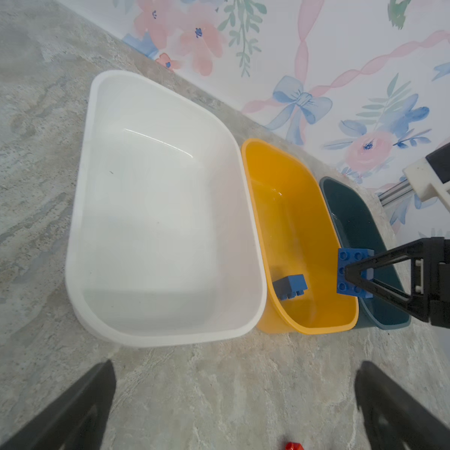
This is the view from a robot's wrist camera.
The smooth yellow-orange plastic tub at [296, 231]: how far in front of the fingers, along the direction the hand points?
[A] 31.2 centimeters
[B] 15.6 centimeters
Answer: [A] 31.2 centimeters
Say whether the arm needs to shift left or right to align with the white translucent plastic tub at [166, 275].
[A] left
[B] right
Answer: [A] left
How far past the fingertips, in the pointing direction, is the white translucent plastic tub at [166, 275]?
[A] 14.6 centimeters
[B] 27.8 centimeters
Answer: [A] 14.6 centimeters
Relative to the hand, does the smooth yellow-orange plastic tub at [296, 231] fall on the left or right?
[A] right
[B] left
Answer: [A] right
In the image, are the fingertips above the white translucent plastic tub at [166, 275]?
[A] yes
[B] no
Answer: [B] no
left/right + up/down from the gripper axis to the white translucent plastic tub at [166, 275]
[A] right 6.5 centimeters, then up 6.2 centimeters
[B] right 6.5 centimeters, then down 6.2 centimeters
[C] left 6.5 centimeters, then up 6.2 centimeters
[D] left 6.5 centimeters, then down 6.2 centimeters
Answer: [D] left 6.5 centimeters, then down 6.2 centimeters
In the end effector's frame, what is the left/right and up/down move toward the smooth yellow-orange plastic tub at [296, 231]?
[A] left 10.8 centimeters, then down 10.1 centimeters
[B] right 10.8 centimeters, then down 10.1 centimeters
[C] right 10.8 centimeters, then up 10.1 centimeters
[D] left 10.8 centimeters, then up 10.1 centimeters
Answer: [B] right 10.8 centimeters, then down 10.1 centimeters
